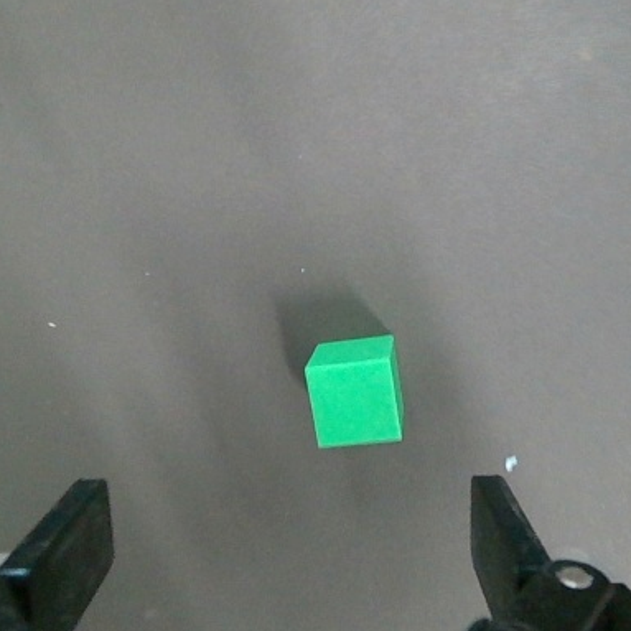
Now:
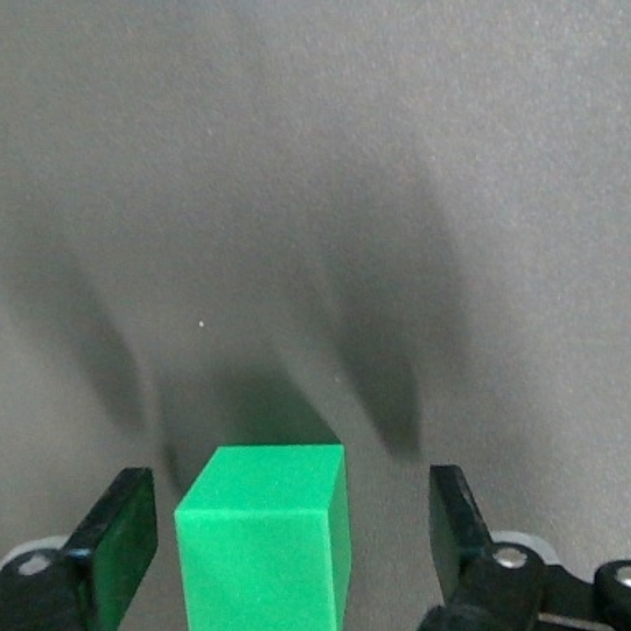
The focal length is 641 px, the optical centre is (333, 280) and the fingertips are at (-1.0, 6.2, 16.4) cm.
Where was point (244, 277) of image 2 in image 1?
[325, 240]
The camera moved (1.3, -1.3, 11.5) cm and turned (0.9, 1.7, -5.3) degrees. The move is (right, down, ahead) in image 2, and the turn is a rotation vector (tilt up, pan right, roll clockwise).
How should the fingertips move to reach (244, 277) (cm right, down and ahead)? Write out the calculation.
Match in image 1: (325, 240)
Lens distortion: small
Corrected for the turn = (325, 240) rotated by (-0.9, -1.7, 5.3) degrees = (309, 249)
Shift in x = 309 - 244 = 65 px
Pixels from centre = 309 - 333 = -24 px
Depth = (focal length · move right - pixels from centre · move ahead) / shift = (641 · 1.3 - (-24) · 11.5) / 65 = (833.3 - (-276)) / 65 = 1109.3 / 65 = 17.1 cm
Right of the camera = (x - centre x) · depth / focal length = (244 - 333) · 17.1 / 641 = -2.4 cm
Down from the camera = (y - centre y) · depth / focal length = (277 - 280) · 17.1 / 641 = -0.1 cm
Offset = (right, down, depth) - fingertips = (-2.4, -0.1, 17.1) - (-1.0, 6.2, 16.4) = (-1.4, -6.3, 0.7) cm
Would the fingertips close on that exact spot? no
